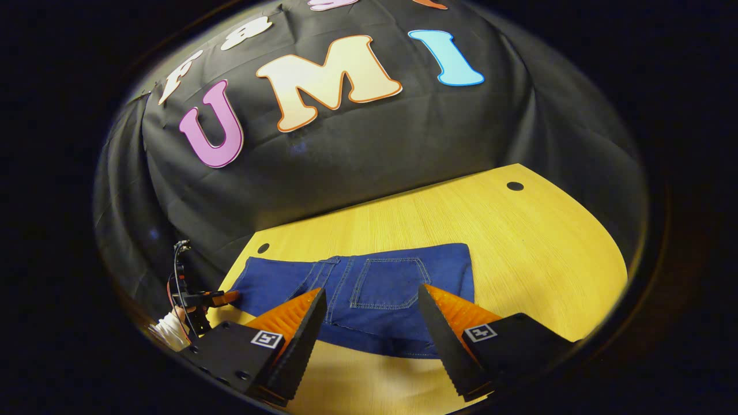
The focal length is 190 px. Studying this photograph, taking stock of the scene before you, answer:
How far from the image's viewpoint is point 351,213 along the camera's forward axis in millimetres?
585

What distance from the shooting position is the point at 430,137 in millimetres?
484

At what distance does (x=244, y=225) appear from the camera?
0.585 metres

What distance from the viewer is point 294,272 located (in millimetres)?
372

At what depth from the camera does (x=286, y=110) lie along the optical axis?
0.393 meters

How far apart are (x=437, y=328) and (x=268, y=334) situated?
0.100 meters

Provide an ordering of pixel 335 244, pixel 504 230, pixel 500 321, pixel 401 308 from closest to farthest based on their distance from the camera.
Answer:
pixel 500 321 < pixel 401 308 < pixel 504 230 < pixel 335 244

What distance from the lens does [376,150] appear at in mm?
496

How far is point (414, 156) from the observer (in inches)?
20.35

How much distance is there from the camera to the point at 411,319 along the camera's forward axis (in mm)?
209

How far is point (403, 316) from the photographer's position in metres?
0.217

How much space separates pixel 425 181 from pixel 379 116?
0.896ft

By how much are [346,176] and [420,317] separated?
453 millimetres

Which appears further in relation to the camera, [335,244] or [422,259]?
[335,244]

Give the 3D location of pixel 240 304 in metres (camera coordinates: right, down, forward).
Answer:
(-0.328, 0.265, 0.325)

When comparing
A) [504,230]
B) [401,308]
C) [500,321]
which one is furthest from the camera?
[504,230]

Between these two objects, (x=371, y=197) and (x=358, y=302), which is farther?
(x=371, y=197)

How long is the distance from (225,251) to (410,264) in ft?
2.552

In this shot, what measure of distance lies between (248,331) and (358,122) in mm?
515

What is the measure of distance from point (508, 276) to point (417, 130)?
1.541 ft

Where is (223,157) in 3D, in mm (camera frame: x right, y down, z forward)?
(-462, -198, 423)

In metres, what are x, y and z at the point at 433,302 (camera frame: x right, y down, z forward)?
(0.046, 0.074, 0.114)

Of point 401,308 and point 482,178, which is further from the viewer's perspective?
point 482,178
